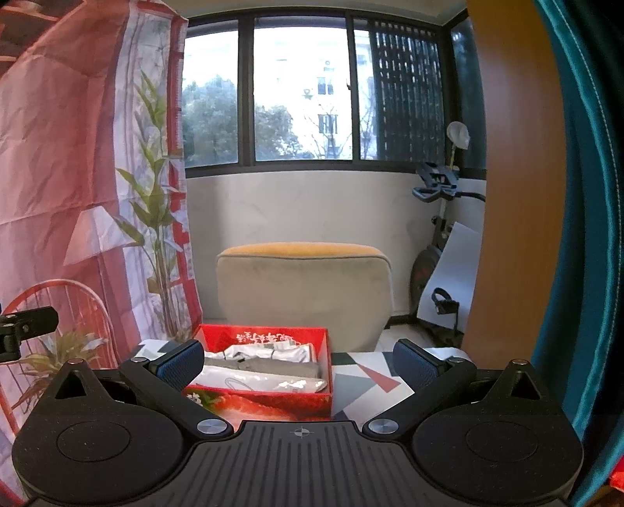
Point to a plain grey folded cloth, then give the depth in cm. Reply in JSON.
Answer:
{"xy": [261, 367], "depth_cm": 53.0}

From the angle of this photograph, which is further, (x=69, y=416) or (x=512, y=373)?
(x=512, y=373)

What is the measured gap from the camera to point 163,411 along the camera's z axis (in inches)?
2.39

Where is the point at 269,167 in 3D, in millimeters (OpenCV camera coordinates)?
(-195, -702, 1858)

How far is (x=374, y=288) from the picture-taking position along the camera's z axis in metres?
0.686

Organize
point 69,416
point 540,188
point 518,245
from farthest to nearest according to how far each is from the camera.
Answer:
point 518,245, point 540,188, point 69,416

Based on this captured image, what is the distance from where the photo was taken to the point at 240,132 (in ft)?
6.029

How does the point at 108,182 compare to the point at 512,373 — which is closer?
the point at 512,373

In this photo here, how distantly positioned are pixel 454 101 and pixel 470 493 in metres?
2.434

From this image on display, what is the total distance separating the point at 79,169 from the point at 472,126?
2.221m

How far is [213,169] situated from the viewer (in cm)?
187.7

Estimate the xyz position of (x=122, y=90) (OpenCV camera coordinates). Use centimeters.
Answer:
(-52.0, -53.6, 61.5)

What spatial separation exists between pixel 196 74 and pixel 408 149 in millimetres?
1678

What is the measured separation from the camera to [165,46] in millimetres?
749

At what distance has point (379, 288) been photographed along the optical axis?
2.270 ft

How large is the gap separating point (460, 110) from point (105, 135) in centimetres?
223.6

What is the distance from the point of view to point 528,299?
1.584ft

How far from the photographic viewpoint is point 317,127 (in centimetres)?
184.4

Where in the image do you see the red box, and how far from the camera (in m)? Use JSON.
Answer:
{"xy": [269, 402], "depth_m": 0.465}
